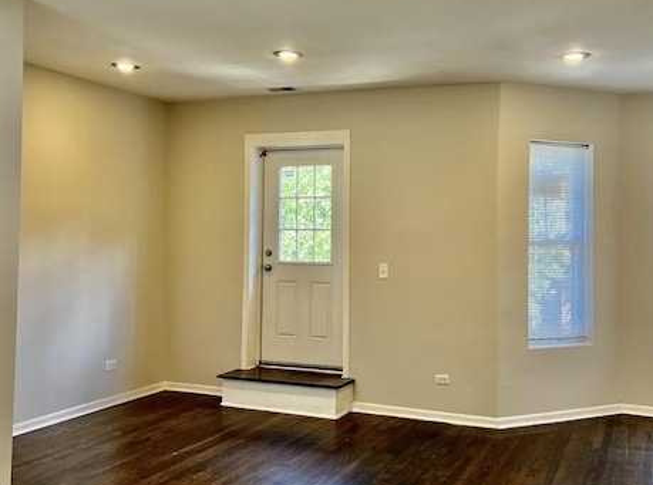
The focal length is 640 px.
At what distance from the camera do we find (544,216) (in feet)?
15.7

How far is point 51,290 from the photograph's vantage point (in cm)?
480

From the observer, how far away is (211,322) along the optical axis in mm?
5681

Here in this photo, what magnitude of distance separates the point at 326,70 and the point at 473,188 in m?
1.38

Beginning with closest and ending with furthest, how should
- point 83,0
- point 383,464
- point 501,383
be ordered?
point 83,0 → point 383,464 → point 501,383

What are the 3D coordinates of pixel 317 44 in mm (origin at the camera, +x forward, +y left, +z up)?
(3751, 50, 1169)

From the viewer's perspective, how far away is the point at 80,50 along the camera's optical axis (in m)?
4.03

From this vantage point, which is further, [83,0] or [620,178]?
[620,178]

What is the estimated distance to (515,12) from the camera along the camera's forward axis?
9.99ft

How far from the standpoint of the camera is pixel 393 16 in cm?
319

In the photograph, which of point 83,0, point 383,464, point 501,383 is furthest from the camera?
point 501,383

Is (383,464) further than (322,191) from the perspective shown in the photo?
No

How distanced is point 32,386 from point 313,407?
1.98 meters

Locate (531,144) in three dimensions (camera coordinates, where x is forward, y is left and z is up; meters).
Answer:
(4.70, -1.54, 0.74)

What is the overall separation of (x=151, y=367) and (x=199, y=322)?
565mm

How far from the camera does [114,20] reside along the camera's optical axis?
134 inches

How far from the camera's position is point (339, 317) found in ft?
17.4

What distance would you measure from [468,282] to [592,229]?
3.58ft

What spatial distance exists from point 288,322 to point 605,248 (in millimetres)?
2660

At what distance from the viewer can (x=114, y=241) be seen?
533 centimetres

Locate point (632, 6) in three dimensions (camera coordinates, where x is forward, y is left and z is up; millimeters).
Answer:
(2903, -1456, 1124)

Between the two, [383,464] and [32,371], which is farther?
[32,371]

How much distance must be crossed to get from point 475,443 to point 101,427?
8.60ft
